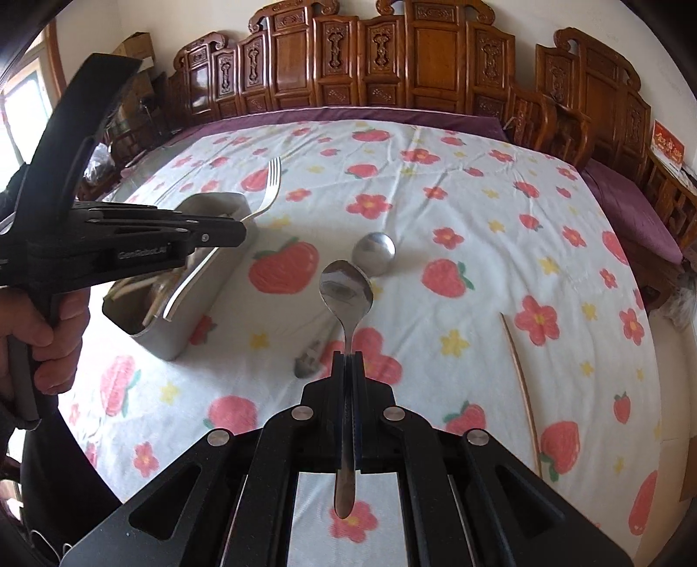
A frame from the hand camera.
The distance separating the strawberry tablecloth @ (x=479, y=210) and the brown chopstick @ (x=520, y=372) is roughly 22 centimetres.
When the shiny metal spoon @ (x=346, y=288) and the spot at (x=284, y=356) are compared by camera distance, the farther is the spot at (x=284, y=356).
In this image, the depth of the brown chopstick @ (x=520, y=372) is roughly 19 centimetres.
